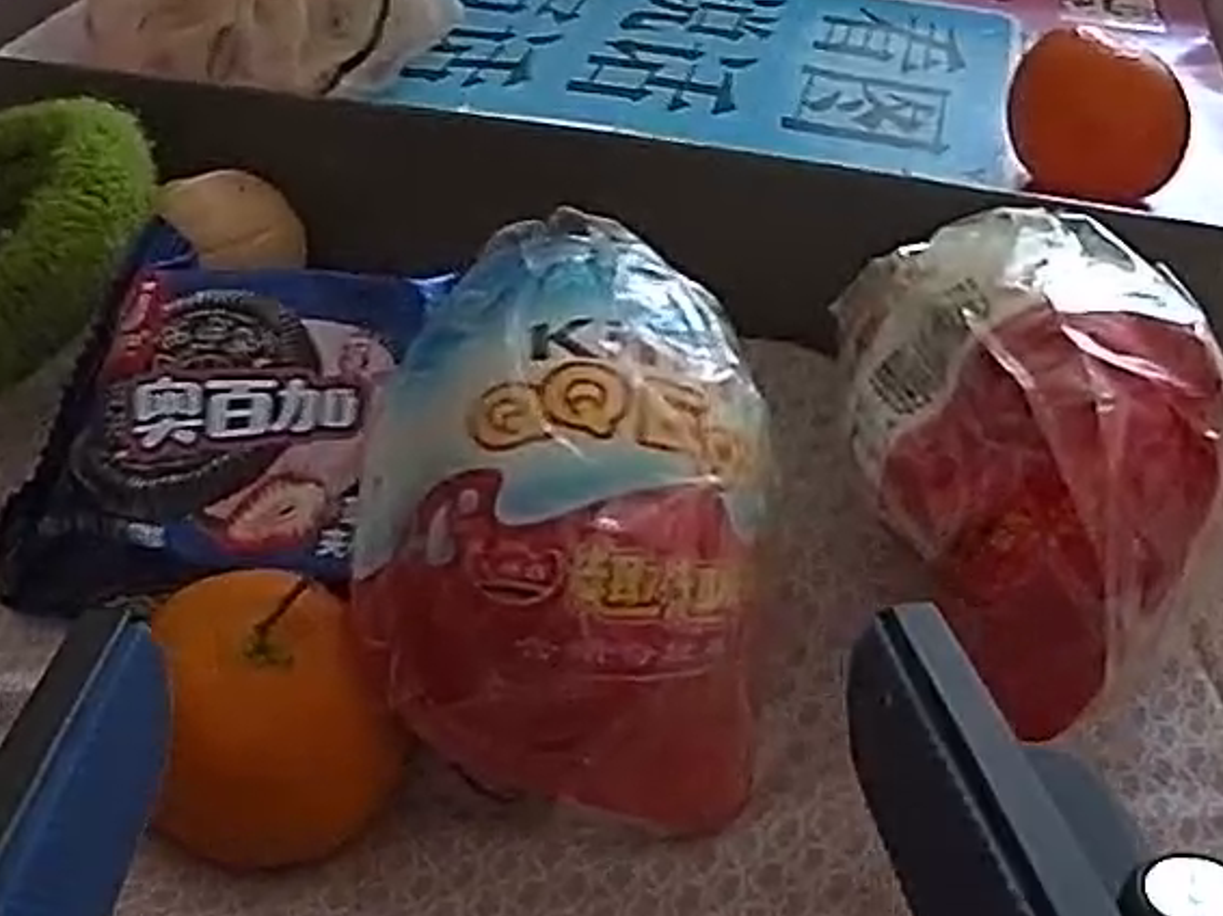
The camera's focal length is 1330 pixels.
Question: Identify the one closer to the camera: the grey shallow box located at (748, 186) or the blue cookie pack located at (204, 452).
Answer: blue cookie pack

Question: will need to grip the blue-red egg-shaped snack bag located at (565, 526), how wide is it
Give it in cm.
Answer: 4.9

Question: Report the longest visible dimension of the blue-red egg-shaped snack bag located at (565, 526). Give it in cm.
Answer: 7.5

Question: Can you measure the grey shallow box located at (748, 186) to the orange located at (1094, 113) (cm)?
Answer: 8.5

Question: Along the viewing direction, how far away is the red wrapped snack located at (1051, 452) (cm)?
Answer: 14.7

